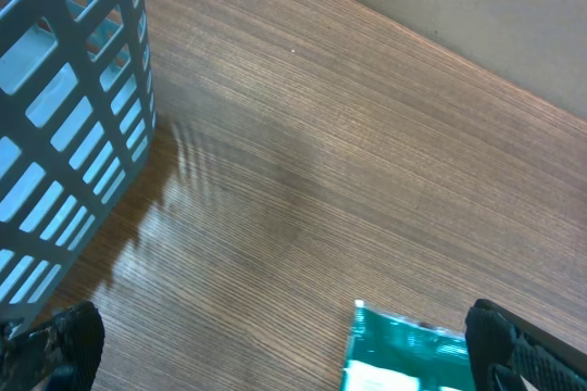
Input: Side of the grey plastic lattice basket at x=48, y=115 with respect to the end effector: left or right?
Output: Left, that's it.
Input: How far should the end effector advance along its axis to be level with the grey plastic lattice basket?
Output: Looks like 2.9 inches.
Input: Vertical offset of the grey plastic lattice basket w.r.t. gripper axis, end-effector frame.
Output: 1.5 inches up in the tool frame.
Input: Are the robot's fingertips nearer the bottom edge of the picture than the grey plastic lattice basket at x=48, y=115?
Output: Yes.
